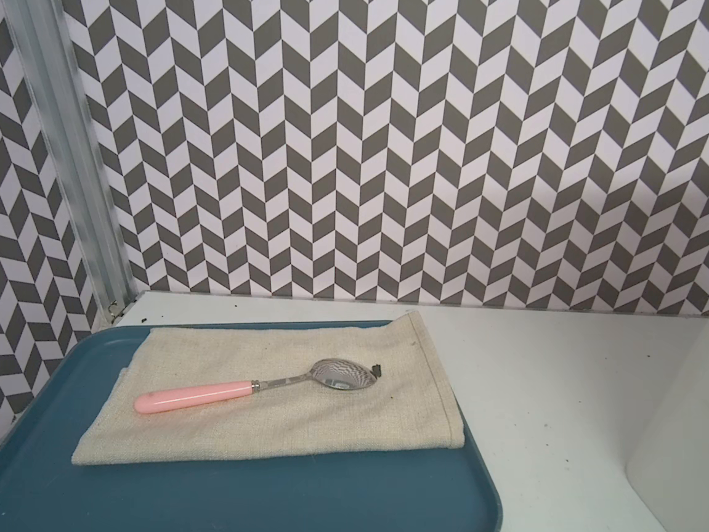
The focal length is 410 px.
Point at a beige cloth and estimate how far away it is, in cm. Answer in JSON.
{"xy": [307, 417], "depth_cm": 29.5}
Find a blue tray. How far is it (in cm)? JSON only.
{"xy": [220, 520], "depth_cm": 24.5}
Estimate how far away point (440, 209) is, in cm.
46.0
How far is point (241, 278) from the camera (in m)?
0.51
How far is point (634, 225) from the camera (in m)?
0.46
